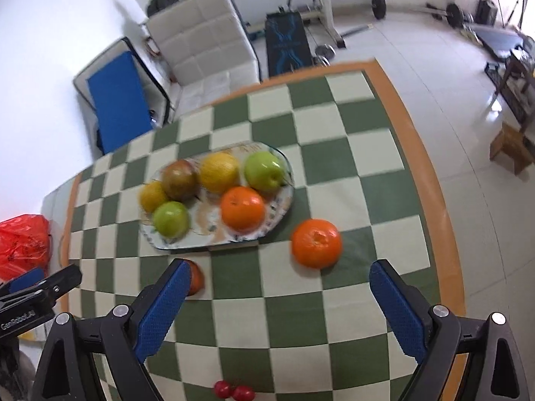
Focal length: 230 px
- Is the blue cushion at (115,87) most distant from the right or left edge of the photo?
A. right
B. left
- A
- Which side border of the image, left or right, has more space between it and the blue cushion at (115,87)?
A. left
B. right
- B
